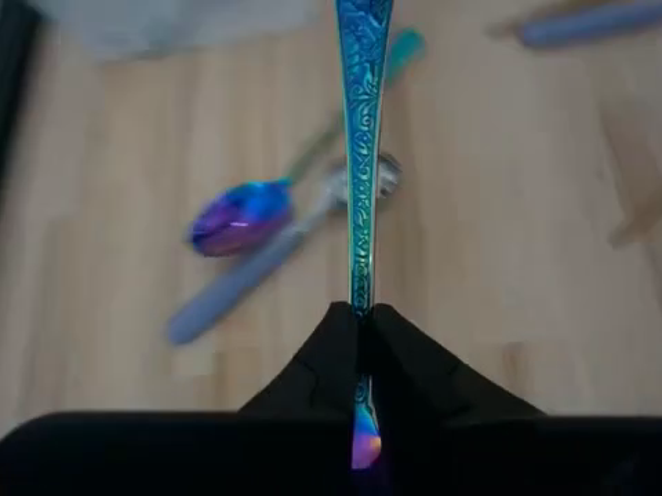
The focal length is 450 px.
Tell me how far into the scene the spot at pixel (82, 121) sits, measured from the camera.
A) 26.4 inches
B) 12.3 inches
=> B
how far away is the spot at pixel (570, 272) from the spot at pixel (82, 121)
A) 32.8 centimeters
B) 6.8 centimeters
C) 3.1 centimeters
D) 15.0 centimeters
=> A
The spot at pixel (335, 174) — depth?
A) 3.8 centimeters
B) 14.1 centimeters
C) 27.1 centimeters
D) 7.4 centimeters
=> C
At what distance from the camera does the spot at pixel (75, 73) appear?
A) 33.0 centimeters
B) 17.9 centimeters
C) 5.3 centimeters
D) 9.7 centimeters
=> A
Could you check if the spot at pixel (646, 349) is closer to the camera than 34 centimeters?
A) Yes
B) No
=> A
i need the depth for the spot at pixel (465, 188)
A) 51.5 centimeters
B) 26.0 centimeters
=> B
